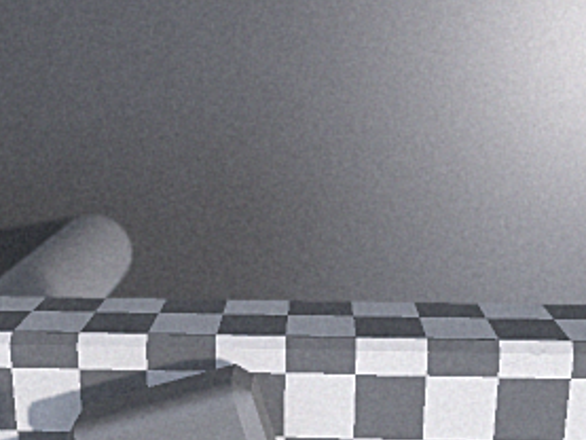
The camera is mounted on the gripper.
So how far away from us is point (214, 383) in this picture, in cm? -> The camera is 17.3 centimeters from point (214, 383).
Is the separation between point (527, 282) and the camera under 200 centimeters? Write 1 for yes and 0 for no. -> 1
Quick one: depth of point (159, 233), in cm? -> 111.7 centimeters or so.
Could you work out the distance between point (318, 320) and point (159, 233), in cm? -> About 93.5 centimeters apart.
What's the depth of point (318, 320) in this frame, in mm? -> Its depth is about 197 millimeters.
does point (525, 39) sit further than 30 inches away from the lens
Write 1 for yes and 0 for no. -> 1
